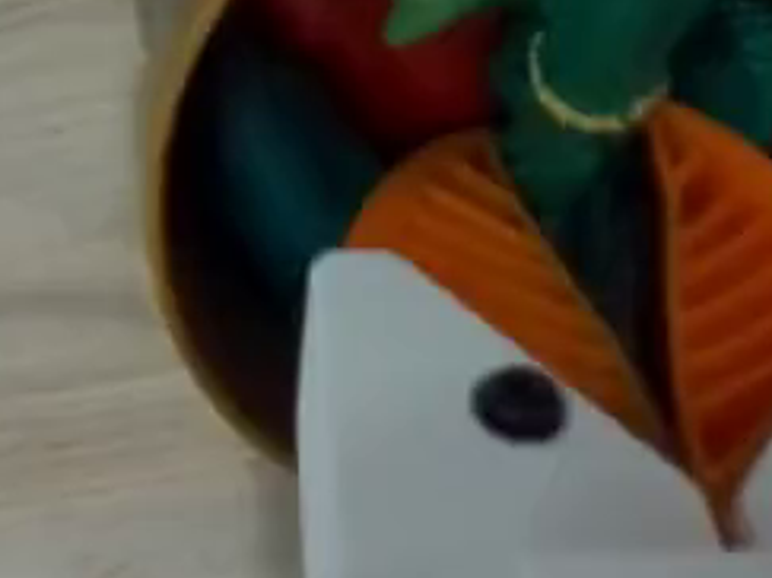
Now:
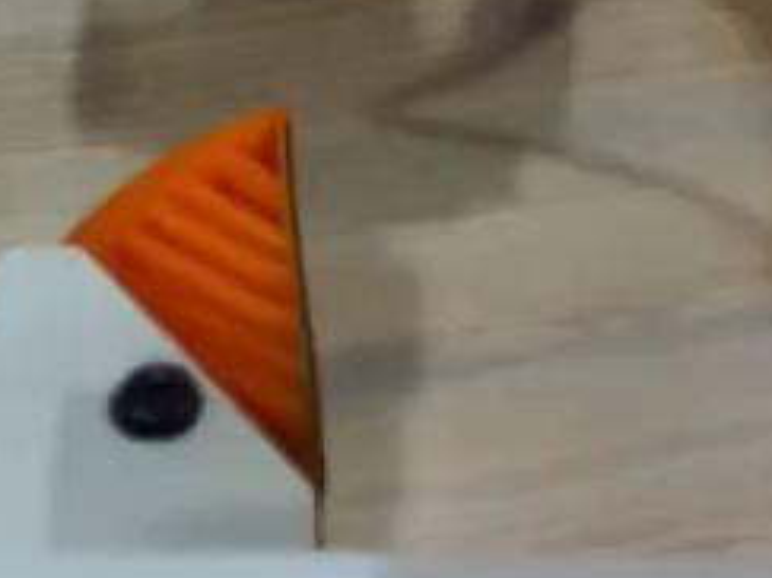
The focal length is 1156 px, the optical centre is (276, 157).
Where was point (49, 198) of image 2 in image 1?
[32, 556]
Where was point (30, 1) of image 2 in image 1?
out of view
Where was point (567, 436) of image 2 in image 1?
out of view
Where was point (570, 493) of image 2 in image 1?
out of view
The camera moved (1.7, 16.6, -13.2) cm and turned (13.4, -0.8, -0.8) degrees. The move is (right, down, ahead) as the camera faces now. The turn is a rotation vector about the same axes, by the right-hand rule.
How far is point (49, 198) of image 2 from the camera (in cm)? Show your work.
In image 1: (32, 556)
Lens distortion: small
Corrected for the turn = (32, 556) rotated by (-13.4, 0.8, 0.8) degrees = (13, 886)
Shift in y = 886 − 198 = 688 px
Pixels from centre = 886 − 157 = 729 px
Depth = (focal length × move down − pixels from centre × move ahead) ÷ shift = (1156 × 16.6 − 729 × (-13.2)) ÷ 688 = (19189.6 − (-9622.8)) ÷ 688 = 28812.4 ÷ 688 = 41.9 cm
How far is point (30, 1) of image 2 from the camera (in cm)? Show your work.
In image 1: out of view, so can't triangulate
Depth by eye ≈ 40.6 cm
